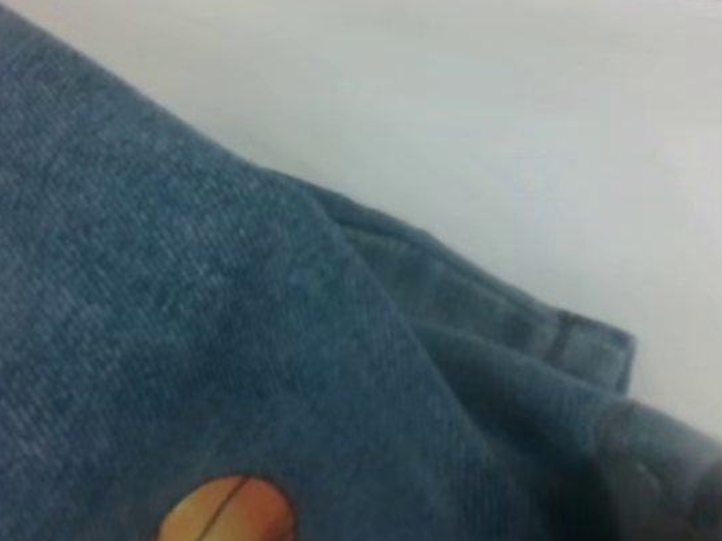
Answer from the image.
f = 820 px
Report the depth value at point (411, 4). Roughly 27.5 cm from the viewpoint.
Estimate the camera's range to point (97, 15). It's about 27.9 cm away.
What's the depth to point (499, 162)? It's about 25.1 cm away.
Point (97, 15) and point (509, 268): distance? Roughly 16.2 cm.
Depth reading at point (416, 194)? Its depth is about 24.8 cm.
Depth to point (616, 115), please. The camera is 25.4 cm from point (616, 115).
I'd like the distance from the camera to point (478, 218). Roughly 24.3 cm from the viewpoint.
